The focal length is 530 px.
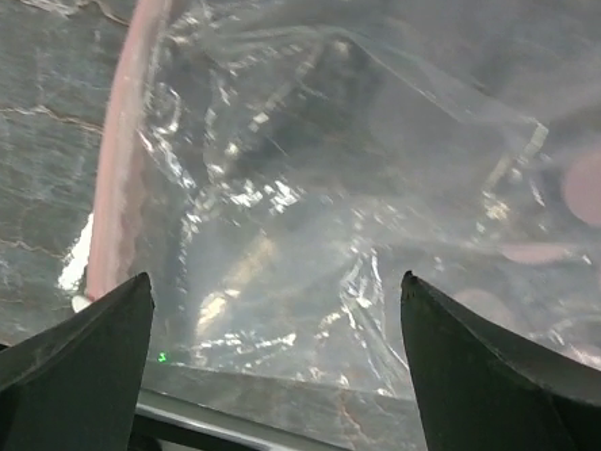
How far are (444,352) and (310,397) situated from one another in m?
0.195

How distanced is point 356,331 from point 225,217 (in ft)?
0.301

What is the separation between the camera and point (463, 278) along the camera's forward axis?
225 millimetres

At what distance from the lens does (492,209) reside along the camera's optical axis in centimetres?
19.8

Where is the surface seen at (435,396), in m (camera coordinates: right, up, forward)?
(0.030, -0.038, 0.120)

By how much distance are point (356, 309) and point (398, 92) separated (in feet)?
0.356

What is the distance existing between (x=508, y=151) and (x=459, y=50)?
4.3 centimetres

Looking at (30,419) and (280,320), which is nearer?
(30,419)

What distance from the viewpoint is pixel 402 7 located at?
0.475 ft

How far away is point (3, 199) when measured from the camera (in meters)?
0.190

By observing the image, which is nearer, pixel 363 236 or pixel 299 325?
pixel 363 236

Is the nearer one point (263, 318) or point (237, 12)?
point (237, 12)

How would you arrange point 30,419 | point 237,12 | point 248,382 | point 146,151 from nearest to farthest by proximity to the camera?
1. point 30,419
2. point 237,12
3. point 146,151
4. point 248,382

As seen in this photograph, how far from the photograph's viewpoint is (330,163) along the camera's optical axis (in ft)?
0.594

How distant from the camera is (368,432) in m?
0.325

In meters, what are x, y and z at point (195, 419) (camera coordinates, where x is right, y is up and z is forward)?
(-0.062, -0.114, 0.310)

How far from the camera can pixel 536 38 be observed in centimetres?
15.2

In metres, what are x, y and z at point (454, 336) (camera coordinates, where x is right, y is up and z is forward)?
(0.031, -0.022, 0.107)

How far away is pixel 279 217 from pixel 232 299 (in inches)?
2.12

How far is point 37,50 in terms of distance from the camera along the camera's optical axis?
0.493ft

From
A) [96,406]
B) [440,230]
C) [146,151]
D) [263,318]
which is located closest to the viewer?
[96,406]

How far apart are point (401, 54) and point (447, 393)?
9.5 cm

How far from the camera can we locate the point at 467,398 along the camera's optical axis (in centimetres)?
10.0
